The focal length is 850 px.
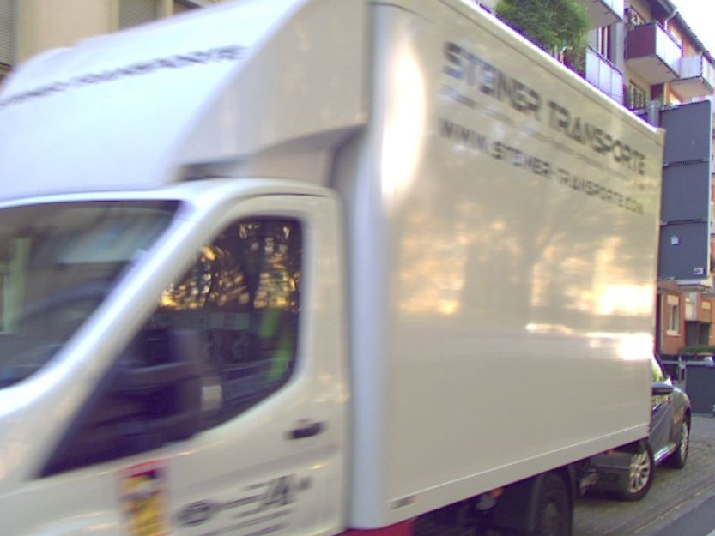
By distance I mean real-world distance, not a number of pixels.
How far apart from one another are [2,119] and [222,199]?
1.55 meters

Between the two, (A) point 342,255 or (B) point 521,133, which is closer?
(A) point 342,255

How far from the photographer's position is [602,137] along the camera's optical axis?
6.05 metres

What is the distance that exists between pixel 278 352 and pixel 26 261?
1.12 meters

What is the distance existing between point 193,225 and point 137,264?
0.28 meters

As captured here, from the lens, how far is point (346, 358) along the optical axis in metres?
3.67

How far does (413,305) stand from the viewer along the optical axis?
389 cm

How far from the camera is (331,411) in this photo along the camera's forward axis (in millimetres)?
3438

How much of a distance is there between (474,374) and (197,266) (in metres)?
1.94

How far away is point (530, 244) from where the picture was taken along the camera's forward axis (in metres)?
4.99

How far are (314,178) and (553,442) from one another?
8.41ft

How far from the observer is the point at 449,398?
163 inches

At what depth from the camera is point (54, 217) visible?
125 inches

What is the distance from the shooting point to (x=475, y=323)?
440cm

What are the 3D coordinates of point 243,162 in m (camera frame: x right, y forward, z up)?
(-0.45, 3.33, 0.40)

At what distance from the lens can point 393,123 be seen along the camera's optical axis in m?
3.74

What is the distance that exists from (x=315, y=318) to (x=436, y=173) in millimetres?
1001

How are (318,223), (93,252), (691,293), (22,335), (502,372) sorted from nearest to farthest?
1. (22,335)
2. (93,252)
3. (318,223)
4. (502,372)
5. (691,293)

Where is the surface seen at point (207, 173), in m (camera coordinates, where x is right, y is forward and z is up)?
(-0.57, 3.24, 0.35)

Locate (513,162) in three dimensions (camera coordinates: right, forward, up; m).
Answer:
(0.81, 4.79, 0.54)

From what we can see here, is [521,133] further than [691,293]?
No

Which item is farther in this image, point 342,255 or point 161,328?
point 342,255

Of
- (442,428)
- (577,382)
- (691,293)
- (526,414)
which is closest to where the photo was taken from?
(442,428)
